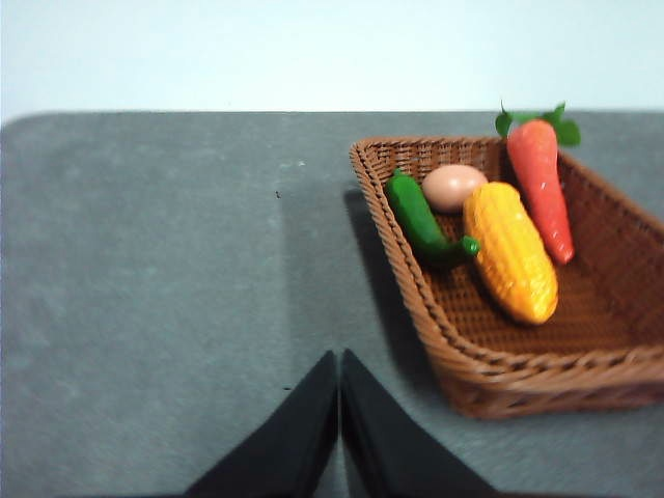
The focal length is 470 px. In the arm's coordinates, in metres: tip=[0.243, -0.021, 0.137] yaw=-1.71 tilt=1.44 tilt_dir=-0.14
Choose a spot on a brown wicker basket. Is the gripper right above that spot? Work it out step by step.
Brown wicker basket: pixel (436, 322)
Where the gripper would land: below the image
Error right in the image: about 0.047 m
Error up in the image: about 0.087 m
Image right, in the arm's axes = (cos(yaw), sin(yaw)) = (cos(-1.71), sin(-1.71)) = (-0.139, -0.990)
Image up, in the arm's axes = (-sin(yaw), cos(yaw)) = (0.990, -0.139)
Move = error right * image right + error up * image up = 0.047 * (-0.139, -0.990) + 0.087 * (0.990, -0.139) = (0.080, -0.059) m
Target = tip + move = (0.243, -0.021) + (0.080, -0.059) = (0.323, -0.080) m
Length of the move = sqrt(0.080^2 + (-0.059)^2) = 0.099 m
Lined up (within 0.02 m)? 0.099 >= 0.02, so no
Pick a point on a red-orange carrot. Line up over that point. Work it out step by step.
Red-orange carrot: pixel (543, 186)
Where the gripper would land: below the image
Error right in the image: about 0.169 m
Error up in the image: about 0.273 m
Image right, in the arm's axes = (cos(yaw), sin(yaw)) = (cos(-1.71), sin(-1.71)) = (-0.139, -0.990)
Image up, in the arm's axes = (-sin(yaw), cos(yaw)) = (0.990, -0.139)
Move = error right * image right + error up * image up = 0.169 * (-0.139, -0.990) + 0.273 * (0.990, -0.139) = (0.247, -0.205) m
Target = tip + move = (0.243, -0.021) + (0.247, -0.205) = (0.490, -0.226) m
Length of the move = sqrt(0.247^2 + (-0.205)^2) = 0.321 m
Lined up before moving (within 0.02 m)? 0.321 >= 0.02, so no
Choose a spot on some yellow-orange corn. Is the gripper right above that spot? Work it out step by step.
Yellow-orange corn: pixel (509, 251)
Where the gripper would land: below the image
Error right in the image: about 0.112 m
Error up in the image: about 0.174 m
Image right, in the arm's axes = (cos(yaw), sin(yaw)) = (cos(-1.71), sin(-1.71)) = (-0.139, -0.990)
Image up, in the arm's axes = (-sin(yaw), cos(yaw)) = (0.990, -0.139)
Move = error right * image right + error up * image up = 0.112 * (-0.139, -0.990) + 0.174 * (0.990, -0.139) = (0.157, -0.135) m
Target = tip + move = (0.243, -0.021) + (0.157, -0.135) = (0.400, -0.156) m
Length of the move = sqrt(0.157^2 + (-0.135)^2) = 0.207 m
Lined up (within 0.02 m)? 0.207 >= 0.02, so no
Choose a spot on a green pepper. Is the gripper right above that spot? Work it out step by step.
Green pepper: pixel (421, 219)
Where the gripper would land: below the image
Error right in the image: about 0.066 m
Error up in the image: about 0.238 m
Image right, in the arm's axes = (cos(yaw), sin(yaw)) = (cos(-1.71), sin(-1.71)) = (-0.139, -0.990)
Image up, in the arm's axes = (-sin(yaw), cos(yaw)) = (0.990, -0.139)
Move = error right * image right + error up * image up = 0.066 * (-0.139, -0.990) + 0.238 * (0.990, -0.139) = (0.226, -0.098) m
Target = tip + move = (0.243, -0.021) + (0.226, -0.098) = (0.469, -0.119) m
Length of the move = sqrt(0.226^2 + (-0.098)^2) = 0.246 m
Lined up (within 0.02 m)? 0.246 >= 0.02, so no
